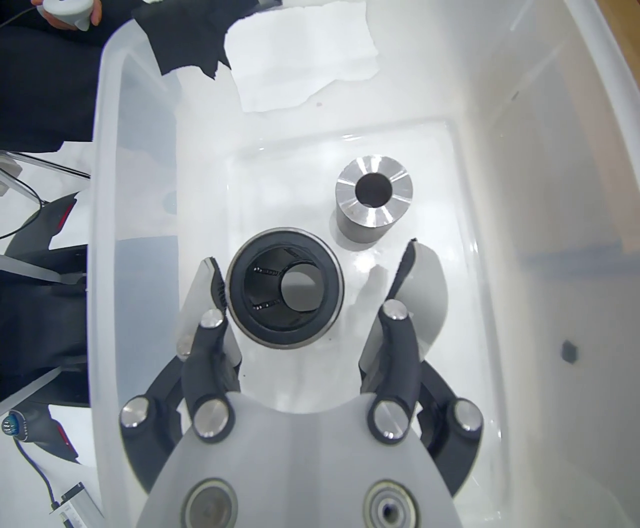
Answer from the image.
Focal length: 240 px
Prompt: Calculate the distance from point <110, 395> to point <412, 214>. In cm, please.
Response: 18.1

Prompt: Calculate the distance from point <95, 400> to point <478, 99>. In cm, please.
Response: 23.3

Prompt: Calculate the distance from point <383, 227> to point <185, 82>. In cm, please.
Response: 12.7

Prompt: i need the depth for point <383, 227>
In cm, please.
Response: 11.9

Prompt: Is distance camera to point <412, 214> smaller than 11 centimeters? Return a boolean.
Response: False

